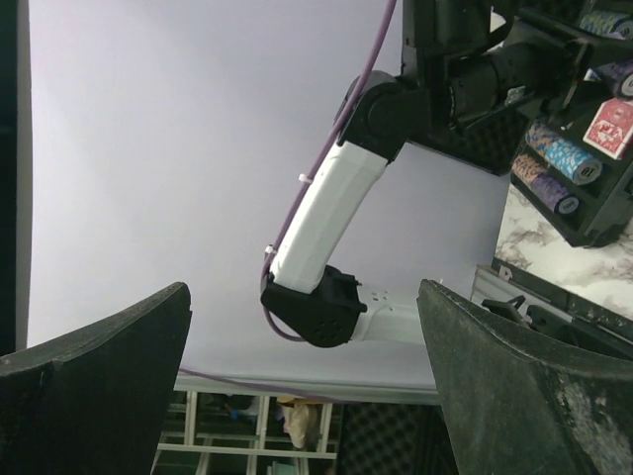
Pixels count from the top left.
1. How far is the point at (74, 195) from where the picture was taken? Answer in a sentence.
That's 73.7 centimeters.
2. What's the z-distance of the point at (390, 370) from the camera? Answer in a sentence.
I'd say 87.7 centimeters.
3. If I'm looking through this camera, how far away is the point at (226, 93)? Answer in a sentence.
It's 72.5 centimeters away.
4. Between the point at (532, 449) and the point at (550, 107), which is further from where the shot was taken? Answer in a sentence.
That would be the point at (550, 107).
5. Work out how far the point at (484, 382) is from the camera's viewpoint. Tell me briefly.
9.0 centimeters, roughly.
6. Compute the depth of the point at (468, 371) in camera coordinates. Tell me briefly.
Roughly 9.9 centimeters.
